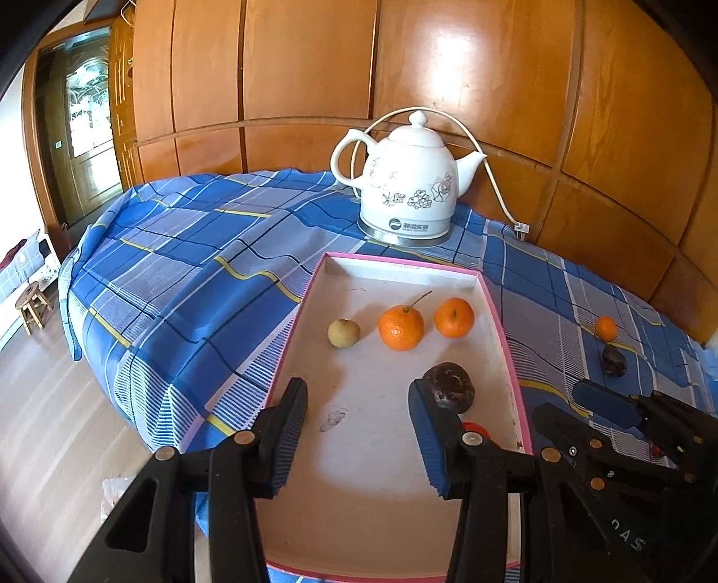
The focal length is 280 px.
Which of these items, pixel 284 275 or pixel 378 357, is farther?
pixel 284 275

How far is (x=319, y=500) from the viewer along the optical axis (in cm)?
15.0

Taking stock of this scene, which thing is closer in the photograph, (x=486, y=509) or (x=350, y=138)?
(x=486, y=509)

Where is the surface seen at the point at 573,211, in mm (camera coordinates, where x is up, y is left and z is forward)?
(203, -435, 399)

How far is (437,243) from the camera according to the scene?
40.3cm

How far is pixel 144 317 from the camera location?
0.26 meters

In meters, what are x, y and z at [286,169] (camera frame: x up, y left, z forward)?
(0.370, 0.181, 0.626)

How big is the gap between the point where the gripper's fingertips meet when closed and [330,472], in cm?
8.5

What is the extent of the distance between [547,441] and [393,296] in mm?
220

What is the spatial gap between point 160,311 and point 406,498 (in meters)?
0.29

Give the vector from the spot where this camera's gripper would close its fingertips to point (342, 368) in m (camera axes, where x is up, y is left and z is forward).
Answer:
(-0.013, 0.012, 0.101)

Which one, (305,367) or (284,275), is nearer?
(305,367)

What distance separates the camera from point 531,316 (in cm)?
29.9

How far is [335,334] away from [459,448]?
0.17m

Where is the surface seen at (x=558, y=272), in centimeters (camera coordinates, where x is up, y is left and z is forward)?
(7.1, -36.0, 39.2)

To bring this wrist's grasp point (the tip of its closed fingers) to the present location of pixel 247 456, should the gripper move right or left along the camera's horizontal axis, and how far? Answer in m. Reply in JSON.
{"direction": "left", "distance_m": 0.032}

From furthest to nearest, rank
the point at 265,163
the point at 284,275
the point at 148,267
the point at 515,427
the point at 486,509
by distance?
the point at 265,163 > the point at 148,267 > the point at 284,275 > the point at 515,427 > the point at 486,509

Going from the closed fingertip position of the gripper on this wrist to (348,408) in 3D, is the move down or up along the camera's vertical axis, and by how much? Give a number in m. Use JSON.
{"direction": "down", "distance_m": 0.039}

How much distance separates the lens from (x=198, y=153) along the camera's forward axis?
0.69 metres

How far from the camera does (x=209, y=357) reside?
0.686 feet

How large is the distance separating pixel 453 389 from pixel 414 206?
25.9 centimetres

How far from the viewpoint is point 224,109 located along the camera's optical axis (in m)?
0.56

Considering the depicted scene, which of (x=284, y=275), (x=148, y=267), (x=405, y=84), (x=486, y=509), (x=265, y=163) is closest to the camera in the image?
(x=486, y=509)

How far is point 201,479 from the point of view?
0.203 ft

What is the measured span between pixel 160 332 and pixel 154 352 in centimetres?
2.5

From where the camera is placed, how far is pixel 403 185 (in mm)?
337

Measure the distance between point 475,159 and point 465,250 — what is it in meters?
0.15
